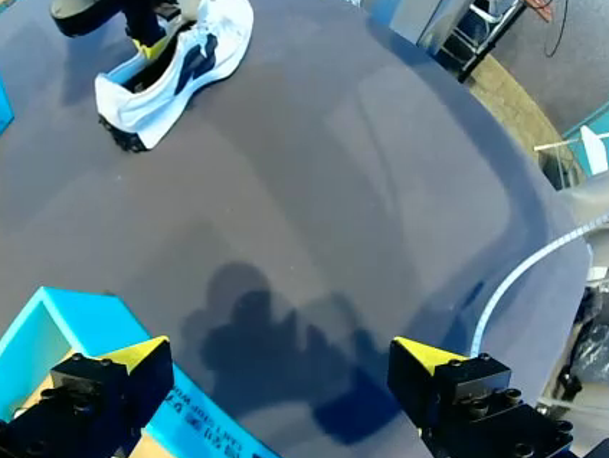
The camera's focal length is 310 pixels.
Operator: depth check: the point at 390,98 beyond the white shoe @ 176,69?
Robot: Yes.
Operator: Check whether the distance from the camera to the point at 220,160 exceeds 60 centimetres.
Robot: No.
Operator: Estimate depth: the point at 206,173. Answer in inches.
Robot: 14.1 inches.
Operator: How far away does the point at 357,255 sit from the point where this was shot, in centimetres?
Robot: 36.1 centimetres.
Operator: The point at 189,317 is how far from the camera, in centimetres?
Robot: 31.3 centimetres.
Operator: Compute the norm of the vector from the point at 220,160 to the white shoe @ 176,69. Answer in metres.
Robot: 0.130 metres.
